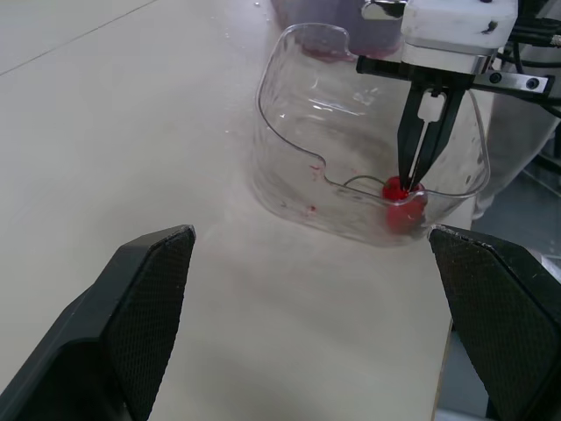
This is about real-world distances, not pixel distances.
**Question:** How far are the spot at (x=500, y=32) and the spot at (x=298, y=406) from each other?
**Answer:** about 20.0 centimeters

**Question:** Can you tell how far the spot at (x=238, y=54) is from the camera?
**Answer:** about 34.7 centimeters

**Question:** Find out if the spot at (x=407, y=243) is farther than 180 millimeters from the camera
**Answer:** yep

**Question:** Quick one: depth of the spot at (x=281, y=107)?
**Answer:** about 31.4 centimeters

